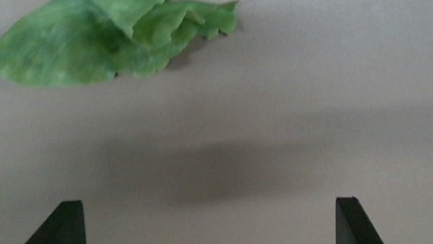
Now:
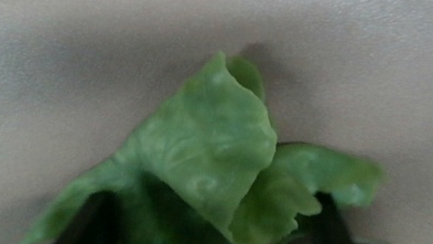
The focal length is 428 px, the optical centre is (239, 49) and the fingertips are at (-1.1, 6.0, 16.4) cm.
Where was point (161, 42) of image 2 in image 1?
out of view
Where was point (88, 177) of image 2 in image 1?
[51, 1]
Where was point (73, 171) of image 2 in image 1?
[43, 0]
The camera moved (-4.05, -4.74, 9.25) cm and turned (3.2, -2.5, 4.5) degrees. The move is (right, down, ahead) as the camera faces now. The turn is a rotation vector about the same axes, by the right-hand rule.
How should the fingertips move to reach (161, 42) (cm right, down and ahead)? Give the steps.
In image 1: out of view, so can't triangulate
Estimated depth ≈ 14.8 cm
Right of the camera = (x − centre x) × depth / focal length = (161 − 239) × 14.8 / 428 = -2.7 cm
Down from the camera = (y − centre y) × depth / focal length = (42 − 49) × 14.8 / 428 = -0.2 cm
Offset = (right, down, depth) − fingertips = (-2.7, -0.2, 14.8) − (-1.1, 6.0, 16.4) = (-1.6, -6.2, -1.6) cm
Would closing now pinch that exact spot? no
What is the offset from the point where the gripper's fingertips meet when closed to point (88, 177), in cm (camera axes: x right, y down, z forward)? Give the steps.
In image 1: (51, 1)
Lens distortion: small
Corrected for the turn = (51, 1) rotated by (-3.2, 2.5, -4.5) degrees = (71, 40)
Shift in y = 40 − 177 = -137 px
Pixels from centre = 40 − 49 = -9 px
Depth = (focal length × move down − pixels from centre × move ahead) / shift = (428 × (-4.74) − (-9) × 9.25) / (-137) = (-2028.72 − (-83.25)) / (-137) = -1945.47 / (-137) = 14.2 cm
Right of the camera = (x − centre x) × depth / focal length = (88 − 239) × 14.2 / 428 = -5.0 cm
Down from the camera = (y − centre y) × depth / focal length = (177 − 49) × 14.2 / 428 = 4.2 cm
Offset = (right, down, depth) − fingertips = (-5.0, 4.2, 14.2) − (-1.1, 6.0, 16.4) = (-3.9, -1.8, -2.2) cm
Would closing now pinch that exact spot? no
